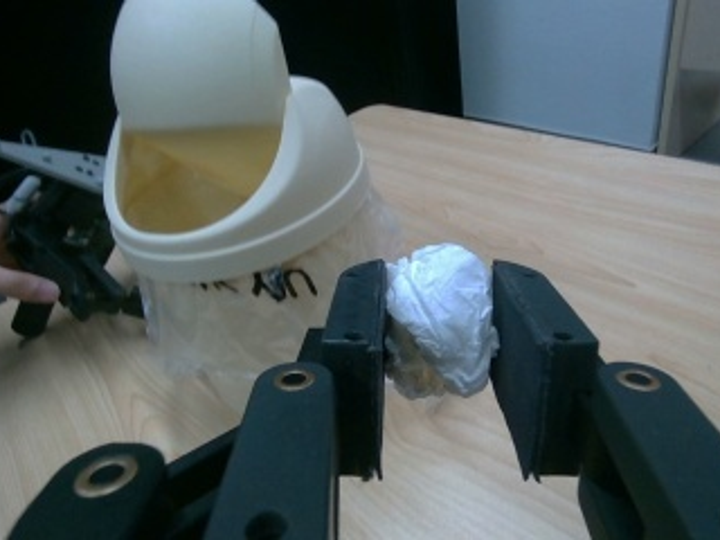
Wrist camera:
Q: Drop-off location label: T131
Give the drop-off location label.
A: The drop-off location label is T131.
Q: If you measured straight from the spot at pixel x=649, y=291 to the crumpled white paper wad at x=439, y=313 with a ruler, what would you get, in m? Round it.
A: 0.28 meters
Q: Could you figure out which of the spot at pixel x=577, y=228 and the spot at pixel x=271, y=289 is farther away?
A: The spot at pixel x=577, y=228
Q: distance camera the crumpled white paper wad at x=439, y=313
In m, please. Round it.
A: 0.09 meters
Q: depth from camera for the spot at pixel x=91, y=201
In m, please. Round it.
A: 0.38 meters
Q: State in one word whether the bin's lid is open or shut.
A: Open
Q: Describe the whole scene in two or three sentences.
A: A black two-fingered gripper holds a crumpled white wad above a light wooden table. Behind it stands a small bin with a cream-coloured lid and a clear plastic liner hanging around its outside. At the left edge, part of a person's hand is visible near some dark equipment.
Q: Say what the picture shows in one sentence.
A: The picture shows a gripper holding a crumpled white wad near a small cream-lidded bin on a wooden table.
